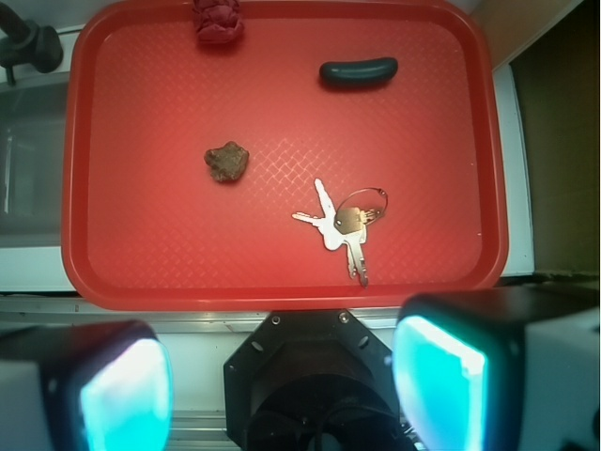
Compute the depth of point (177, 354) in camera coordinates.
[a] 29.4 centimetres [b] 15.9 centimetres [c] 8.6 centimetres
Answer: a
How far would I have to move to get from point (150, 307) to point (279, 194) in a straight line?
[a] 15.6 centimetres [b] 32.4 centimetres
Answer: a
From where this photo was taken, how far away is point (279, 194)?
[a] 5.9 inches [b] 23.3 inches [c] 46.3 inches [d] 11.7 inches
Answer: d
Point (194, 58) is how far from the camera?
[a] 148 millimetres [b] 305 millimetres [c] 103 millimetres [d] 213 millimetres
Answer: b
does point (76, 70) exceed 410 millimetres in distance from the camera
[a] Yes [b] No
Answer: b
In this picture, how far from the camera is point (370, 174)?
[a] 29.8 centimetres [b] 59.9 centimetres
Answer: a
